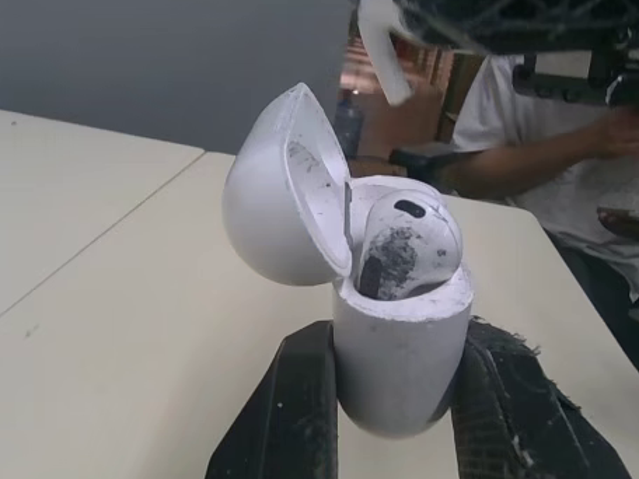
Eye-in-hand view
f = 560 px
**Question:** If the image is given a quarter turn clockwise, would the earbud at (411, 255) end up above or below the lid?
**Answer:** Below.

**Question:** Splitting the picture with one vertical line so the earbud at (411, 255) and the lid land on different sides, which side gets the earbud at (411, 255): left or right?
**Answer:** Right.

